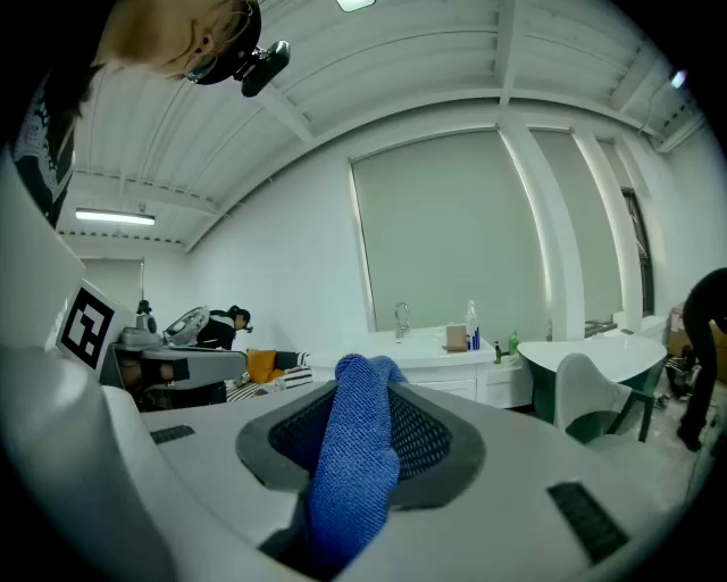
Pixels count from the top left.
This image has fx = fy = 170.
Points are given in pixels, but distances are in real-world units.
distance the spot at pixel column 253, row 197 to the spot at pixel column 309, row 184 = 102.5 cm.
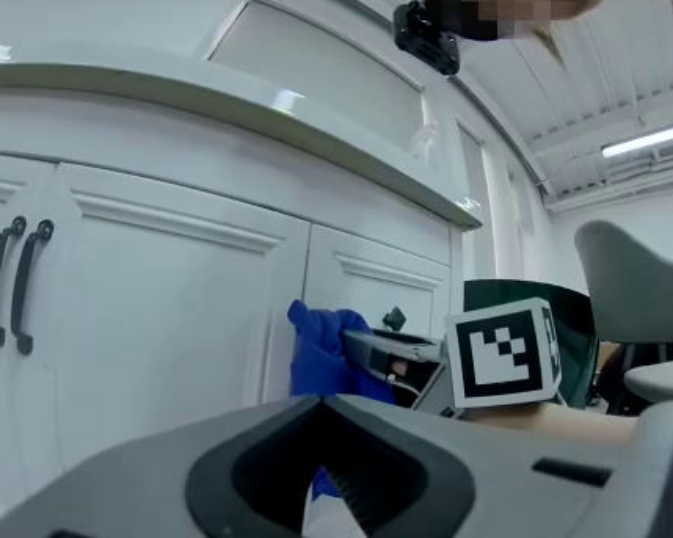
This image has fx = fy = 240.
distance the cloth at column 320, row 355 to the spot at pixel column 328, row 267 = 11.1 cm.
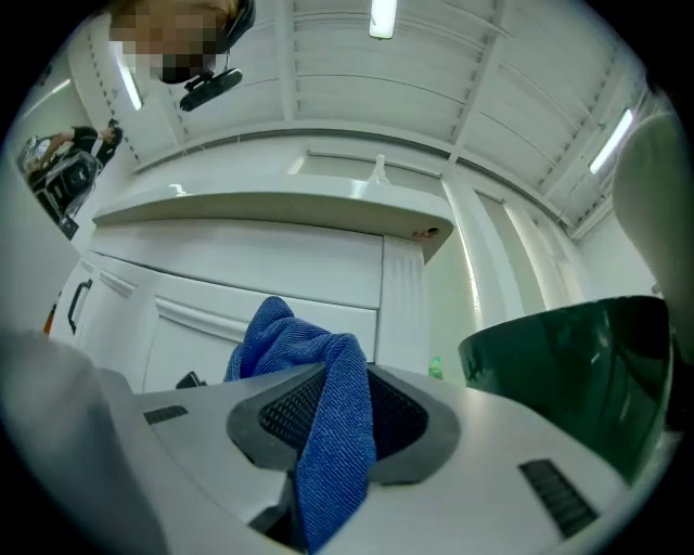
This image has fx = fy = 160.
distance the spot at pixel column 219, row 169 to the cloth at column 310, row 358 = 197.1 cm.
